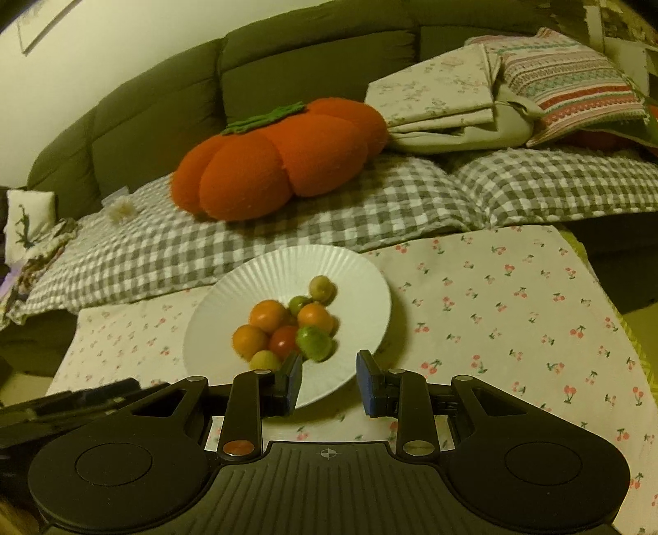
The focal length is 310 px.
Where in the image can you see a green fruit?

(315, 343)

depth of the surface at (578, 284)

~9.9 in

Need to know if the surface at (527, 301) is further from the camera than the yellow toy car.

I can't answer that: there isn't a yellow toy car in the photo.

